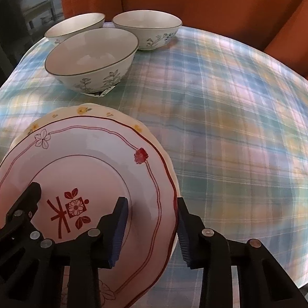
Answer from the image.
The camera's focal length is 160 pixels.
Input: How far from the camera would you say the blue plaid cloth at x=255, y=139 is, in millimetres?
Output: 214 mm or so.
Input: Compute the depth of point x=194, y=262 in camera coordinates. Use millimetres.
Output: Depth: 60 mm.
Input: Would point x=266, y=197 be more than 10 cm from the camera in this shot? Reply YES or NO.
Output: YES
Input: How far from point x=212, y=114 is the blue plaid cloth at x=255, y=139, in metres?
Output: Around 0.080 m.
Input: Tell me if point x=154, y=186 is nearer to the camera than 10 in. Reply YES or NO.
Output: YES
